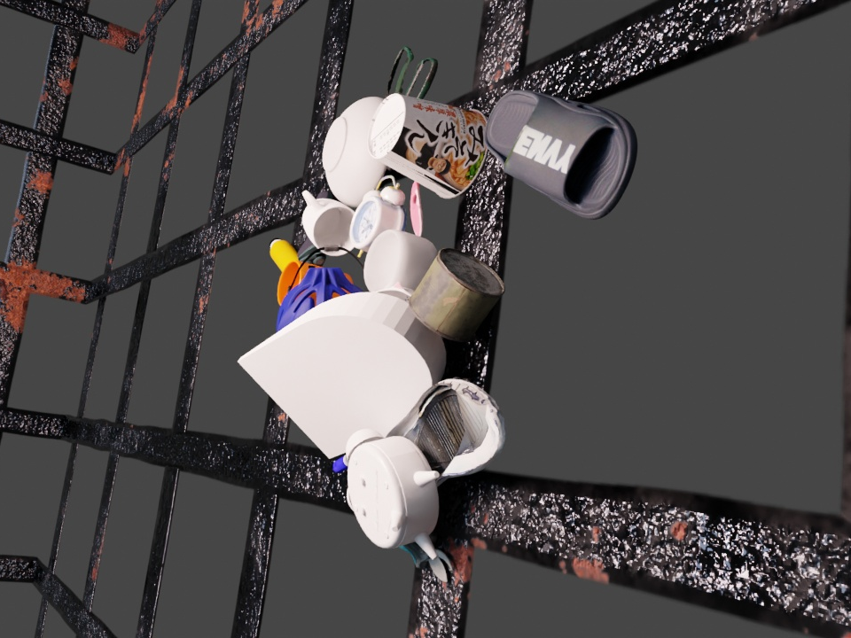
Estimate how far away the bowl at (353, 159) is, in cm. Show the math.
Opposite edges: (351, 104), (357, 206)
True span parallel to the image plane ≈ 16.2 cm
Apparent span = √((357 - 351)² + (206 - 104)²) = 102 px
Focal length ≈ 810 px
Distance = focal length · true span / apparent span = 810 · 16.2 / 102 = 128.6 cm
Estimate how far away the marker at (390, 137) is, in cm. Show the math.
Opposite edges: (395, 93), (419, 183)
True span parallel to the image plane ≈ 14.0 cm
Apparent span = √((419 - 395)² + (183 - 93)²) = 93 px
Distance = focal length · true span / apparent span = 810 · 14.0 / 93 = 121.9 cm
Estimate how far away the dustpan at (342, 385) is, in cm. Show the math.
Opposite edges: (275, 403), (403, 294)
True span parallel to the image plane ≈ 21.9 cm
Apparent span = √((403 - 275)² + (403 - 294)²) = 168 px
Distance = focal length · true span / apparent span = 810 · 21.9 / 168 = 105.6 cm
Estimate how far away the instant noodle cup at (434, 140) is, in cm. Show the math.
Opposite edges: (369, 133), (485, 158)
True span parallel to the image plane ≈ 15.6 cm
Apparent span = √((485 - 369)² + (158 - 133)²) = 119 px
Distance = focal length · true span / apparent span = 810 · 15.6 / 119 = 106.2 cm
